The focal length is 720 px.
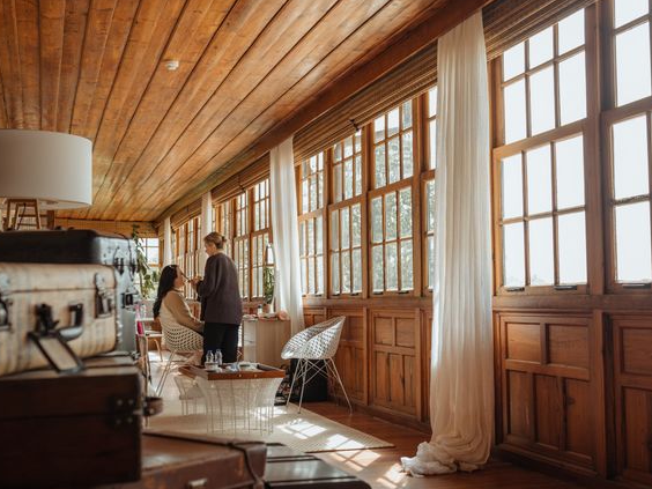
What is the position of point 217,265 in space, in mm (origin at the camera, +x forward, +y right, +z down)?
(6251, -942, 181)

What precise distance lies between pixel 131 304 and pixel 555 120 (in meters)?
2.70

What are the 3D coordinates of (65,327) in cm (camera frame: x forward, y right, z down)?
(163, -59, 19)

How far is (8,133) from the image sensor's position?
2809 mm

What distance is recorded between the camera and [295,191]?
25.3ft

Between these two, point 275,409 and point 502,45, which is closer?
point 502,45

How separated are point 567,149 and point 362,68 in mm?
2298

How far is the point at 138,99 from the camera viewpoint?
6621 millimetres

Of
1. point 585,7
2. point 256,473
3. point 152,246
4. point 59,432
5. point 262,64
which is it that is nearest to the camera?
point 59,432

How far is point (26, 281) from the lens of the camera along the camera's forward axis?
1.49 metres

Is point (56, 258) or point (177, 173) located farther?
point (177, 173)

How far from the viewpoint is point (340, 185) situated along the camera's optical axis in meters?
7.03

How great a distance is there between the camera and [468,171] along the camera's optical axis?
4298mm

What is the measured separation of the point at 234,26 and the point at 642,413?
11.2ft

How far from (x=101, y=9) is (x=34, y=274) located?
3.49 metres

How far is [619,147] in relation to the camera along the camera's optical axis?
3558 mm

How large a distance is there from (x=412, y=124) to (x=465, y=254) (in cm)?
168

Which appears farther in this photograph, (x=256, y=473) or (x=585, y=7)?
(x=585, y=7)

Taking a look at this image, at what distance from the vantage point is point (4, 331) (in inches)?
54.7

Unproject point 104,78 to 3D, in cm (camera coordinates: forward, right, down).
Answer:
(598, -184, -139)

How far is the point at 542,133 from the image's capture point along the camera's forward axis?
13.4 feet

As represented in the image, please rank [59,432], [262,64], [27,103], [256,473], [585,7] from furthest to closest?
1. [27,103]
2. [262,64]
3. [585,7]
4. [256,473]
5. [59,432]

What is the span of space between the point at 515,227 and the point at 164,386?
16.0 feet
